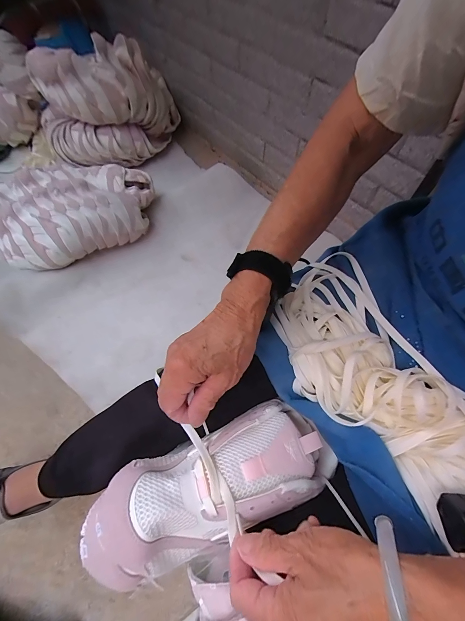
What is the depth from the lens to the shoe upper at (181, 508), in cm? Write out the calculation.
Edge pixels: (79, 552), (319, 435)
Physical span across the line of sight ≈ 25.5 cm
Span in the image = √((319 - 79)² + (552 - 435)²) = 267 px
Focal length ≈ 290 px
Depth = focal length · physical span / span in the image = 290 · 25.5 / 267 = 27.7 cm
